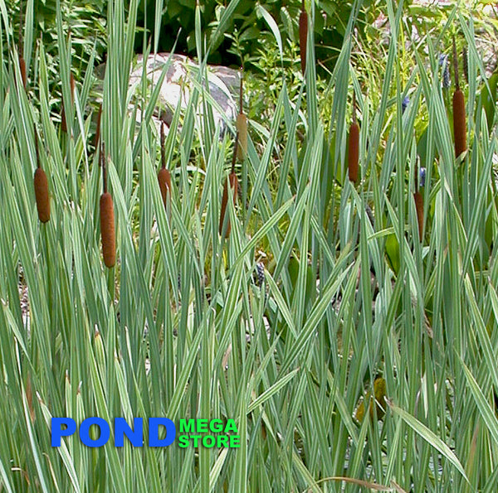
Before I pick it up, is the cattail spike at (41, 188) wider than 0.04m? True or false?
False.

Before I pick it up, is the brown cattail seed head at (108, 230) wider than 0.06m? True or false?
False.

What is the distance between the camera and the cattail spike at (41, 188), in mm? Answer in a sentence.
From where the picture was taken, the cattail spike at (41, 188) is about 2661mm away.

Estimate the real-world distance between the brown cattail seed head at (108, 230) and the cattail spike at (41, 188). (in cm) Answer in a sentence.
The distance from the brown cattail seed head at (108, 230) to the cattail spike at (41, 188) is 16.5cm.

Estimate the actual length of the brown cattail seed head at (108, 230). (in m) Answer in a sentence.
From one end to the other, the brown cattail seed head at (108, 230) is roughly 0.143m.

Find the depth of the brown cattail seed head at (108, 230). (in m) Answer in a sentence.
The estimated depth of the brown cattail seed head at (108, 230) from the camera is 2.611m.

